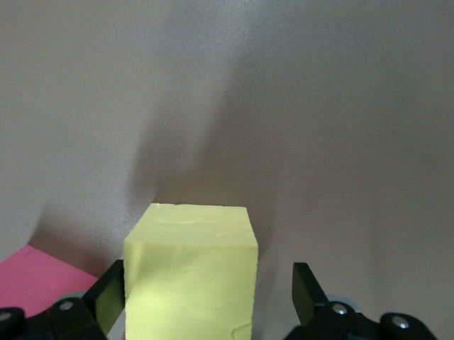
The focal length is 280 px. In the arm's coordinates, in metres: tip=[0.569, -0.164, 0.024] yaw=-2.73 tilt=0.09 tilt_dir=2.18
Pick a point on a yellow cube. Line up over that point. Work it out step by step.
Yellow cube: pixel (190, 272)
Where the gripper would land: (211, 276)
Gap right in the picture ≈ -0.008 m
Gap up in the picture ≈ 0.020 m
Picture right, in the arm's axes = (cos(yaw), sin(yaw)) = (cos(-2.73), sin(-2.73)) = (-0.916, -0.400)
Picture up, in the arm's axes = (-sin(yaw), cos(yaw)) = (0.400, -0.916)
Move = gap right * picture right + gap up * picture up = -0.008 * (-0.916, -0.400) + 0.020 * (0.400, -0.916) = (0.015, -0.015) m
Goal = tip + move = (0.569, -0.164) + (0.015, -0.015) = (0.584, -0.179) m
Distance to move = sqrt(0.015^2 + (-0.015)^2) = 0.021 m
Lined up before moving (within 0.02 m)? 0.021 >= 0.02, so no
